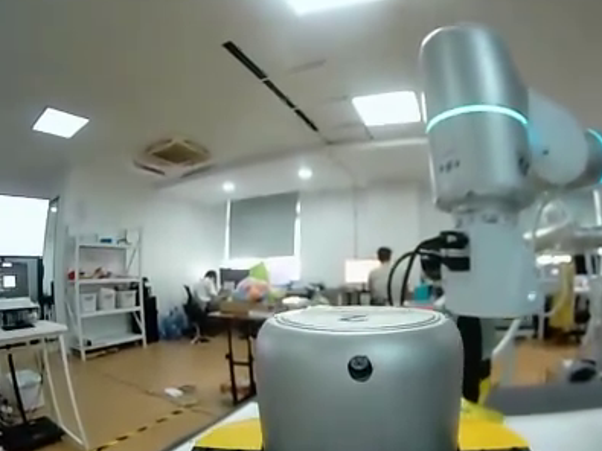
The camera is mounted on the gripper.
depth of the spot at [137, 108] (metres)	2.88
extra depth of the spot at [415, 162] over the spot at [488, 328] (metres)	3.91
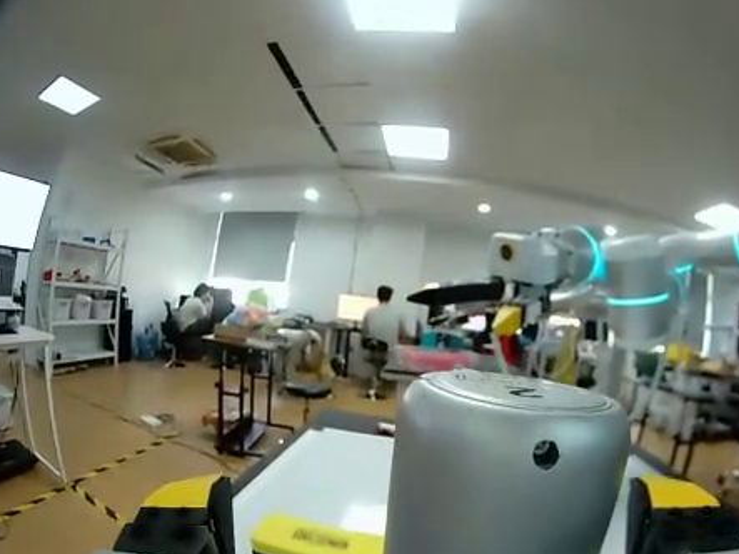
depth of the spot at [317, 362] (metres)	3.83
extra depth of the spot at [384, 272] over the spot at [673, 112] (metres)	3.48
